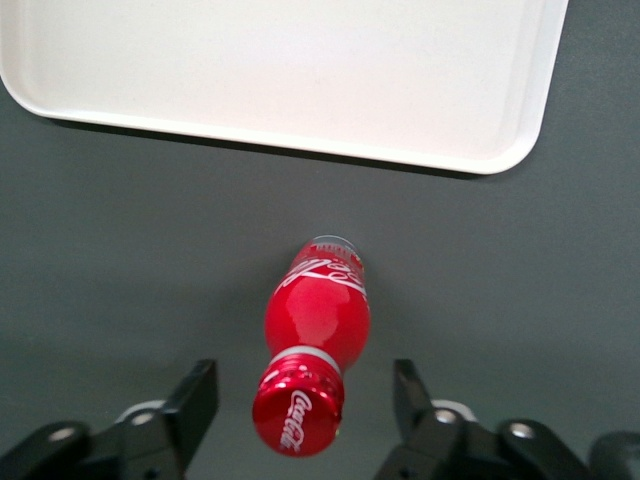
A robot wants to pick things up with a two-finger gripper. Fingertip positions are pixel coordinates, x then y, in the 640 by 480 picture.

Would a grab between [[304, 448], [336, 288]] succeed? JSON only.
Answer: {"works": true}

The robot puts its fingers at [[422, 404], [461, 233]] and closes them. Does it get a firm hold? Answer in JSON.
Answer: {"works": false, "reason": "misses"}

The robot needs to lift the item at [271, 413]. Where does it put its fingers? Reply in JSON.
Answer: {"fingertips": [[239, 357], [370, 379]]}

